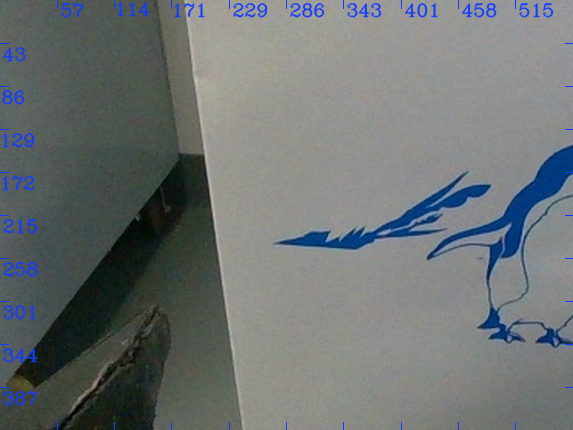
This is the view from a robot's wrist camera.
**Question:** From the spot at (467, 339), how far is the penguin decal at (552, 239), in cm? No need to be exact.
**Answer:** approximately 9 cm

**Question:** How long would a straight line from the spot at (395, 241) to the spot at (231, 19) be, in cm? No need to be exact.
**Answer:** approximately 14 cm

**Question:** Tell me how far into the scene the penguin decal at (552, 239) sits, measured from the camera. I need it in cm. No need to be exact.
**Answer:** approximately 31 cm

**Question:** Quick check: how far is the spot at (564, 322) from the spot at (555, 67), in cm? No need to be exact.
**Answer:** approximately 16 cm

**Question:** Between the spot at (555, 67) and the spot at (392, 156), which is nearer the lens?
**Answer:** the spot at (555, 67)

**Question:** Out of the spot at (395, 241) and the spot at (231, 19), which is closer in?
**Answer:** the spot at (231, 19)

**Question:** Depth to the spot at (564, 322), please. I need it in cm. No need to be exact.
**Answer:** approximately 34 cm

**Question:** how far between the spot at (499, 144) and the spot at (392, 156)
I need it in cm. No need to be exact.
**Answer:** approximately 5 cm

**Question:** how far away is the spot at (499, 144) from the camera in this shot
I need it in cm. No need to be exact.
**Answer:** approximately 29 cm

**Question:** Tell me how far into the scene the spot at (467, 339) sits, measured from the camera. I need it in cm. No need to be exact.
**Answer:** approximately 36 cm

